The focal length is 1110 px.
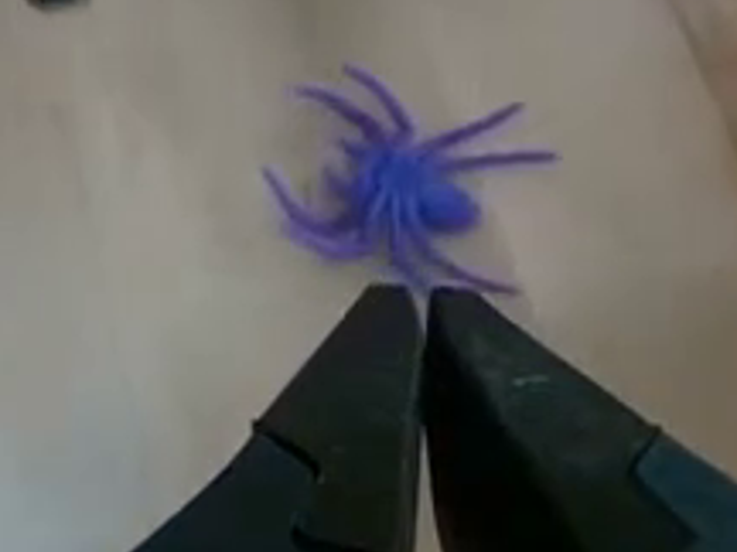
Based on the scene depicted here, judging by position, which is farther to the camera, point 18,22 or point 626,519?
point 18,22

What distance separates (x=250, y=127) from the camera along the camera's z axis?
13.8cm

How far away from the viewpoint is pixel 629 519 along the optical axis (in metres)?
0.07

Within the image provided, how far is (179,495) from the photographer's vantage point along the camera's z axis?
0.13m

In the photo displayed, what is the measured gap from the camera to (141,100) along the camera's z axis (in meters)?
0.14

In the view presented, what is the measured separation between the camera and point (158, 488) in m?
0.13

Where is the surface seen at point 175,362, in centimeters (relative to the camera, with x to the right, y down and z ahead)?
(-2.2, 1.0, 12.9)

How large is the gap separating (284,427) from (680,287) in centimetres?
7.8

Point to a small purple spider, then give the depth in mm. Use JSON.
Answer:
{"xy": [400, 189], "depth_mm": 138}

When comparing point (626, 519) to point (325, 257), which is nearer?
point (626, 519)

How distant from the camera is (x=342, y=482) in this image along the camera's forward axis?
0.228 feet

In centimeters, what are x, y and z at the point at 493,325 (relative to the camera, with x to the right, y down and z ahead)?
(1.1, 0.4, 9.7)

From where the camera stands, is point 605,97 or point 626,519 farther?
point 605,97

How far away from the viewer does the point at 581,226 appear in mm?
140

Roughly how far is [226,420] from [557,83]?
0.06 meters

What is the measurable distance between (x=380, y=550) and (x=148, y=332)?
0.07m

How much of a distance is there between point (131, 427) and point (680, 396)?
0.07 m

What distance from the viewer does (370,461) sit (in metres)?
0.07
